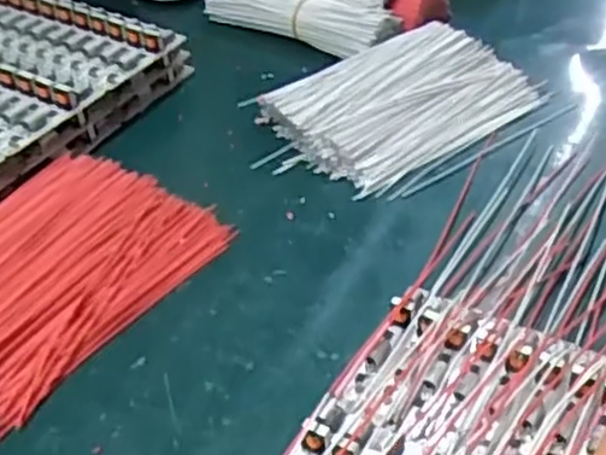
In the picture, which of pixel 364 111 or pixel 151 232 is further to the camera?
pixel 364 111

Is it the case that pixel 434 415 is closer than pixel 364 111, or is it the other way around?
pixel 434 415

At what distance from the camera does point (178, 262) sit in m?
0.42

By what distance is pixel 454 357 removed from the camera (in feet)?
1.15

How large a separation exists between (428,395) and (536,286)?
83 millimetres

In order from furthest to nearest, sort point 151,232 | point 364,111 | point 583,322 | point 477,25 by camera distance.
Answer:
point 477,25
point 364,111
point 151,232
point 583,322

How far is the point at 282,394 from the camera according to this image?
1.165 feet

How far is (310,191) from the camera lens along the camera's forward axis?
456 millimetres

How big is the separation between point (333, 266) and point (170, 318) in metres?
0.08

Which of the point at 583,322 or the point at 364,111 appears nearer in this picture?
the point at 583,322

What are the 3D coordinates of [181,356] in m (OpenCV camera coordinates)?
(-0.055, 0.059, 0.377)

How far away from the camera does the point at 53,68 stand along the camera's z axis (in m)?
0.51

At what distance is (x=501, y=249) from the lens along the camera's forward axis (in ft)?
1.34

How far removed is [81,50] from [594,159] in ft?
1.07

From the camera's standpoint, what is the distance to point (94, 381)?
14.56 inches

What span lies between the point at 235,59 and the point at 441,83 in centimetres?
15.3

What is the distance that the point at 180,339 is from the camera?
0.39 meters

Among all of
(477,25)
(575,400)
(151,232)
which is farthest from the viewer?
(477,25)

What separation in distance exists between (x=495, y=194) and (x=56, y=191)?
0.784ft

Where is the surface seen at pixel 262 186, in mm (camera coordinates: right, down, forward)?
(-23, -24, 464)

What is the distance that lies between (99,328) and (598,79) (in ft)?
1.16

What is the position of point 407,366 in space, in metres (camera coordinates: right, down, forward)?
(0.047, 0.062, 0.350)

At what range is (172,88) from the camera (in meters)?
0.54
